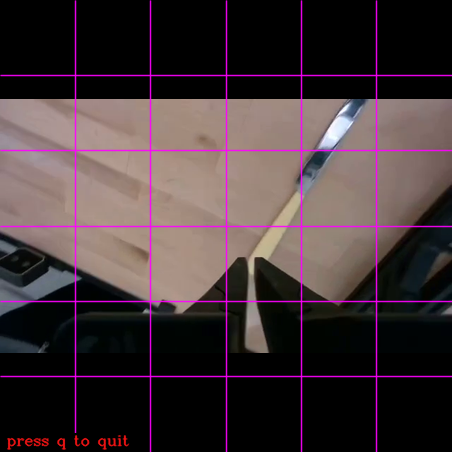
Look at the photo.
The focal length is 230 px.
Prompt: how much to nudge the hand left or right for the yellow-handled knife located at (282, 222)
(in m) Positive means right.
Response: +0.051

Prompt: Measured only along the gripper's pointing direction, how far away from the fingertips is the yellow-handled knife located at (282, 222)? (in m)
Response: 0.144

